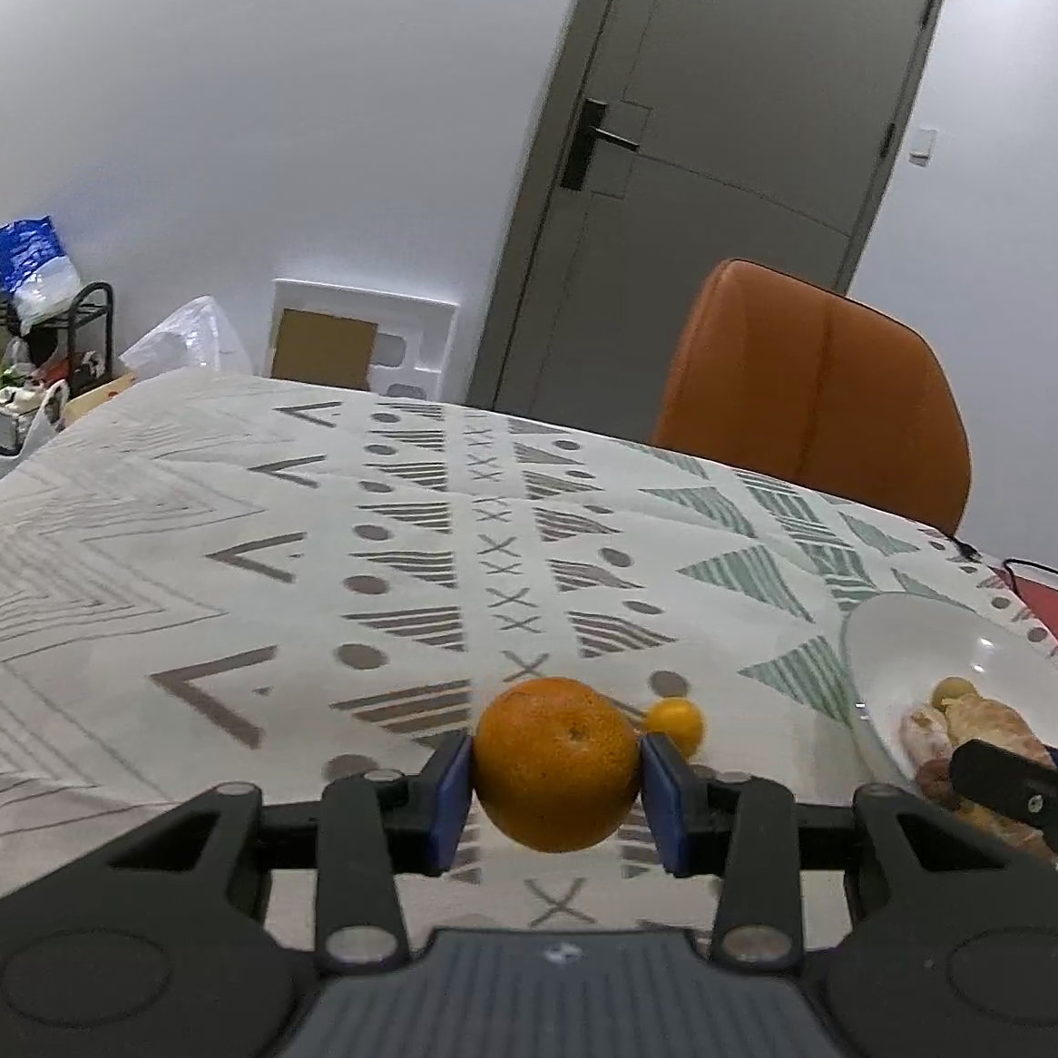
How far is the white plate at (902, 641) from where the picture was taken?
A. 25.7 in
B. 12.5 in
B.
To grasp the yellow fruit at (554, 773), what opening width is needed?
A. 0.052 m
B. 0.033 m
B.
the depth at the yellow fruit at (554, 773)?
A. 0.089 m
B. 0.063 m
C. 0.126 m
C.
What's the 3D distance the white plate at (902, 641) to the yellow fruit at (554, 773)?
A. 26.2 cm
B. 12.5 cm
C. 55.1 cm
A.
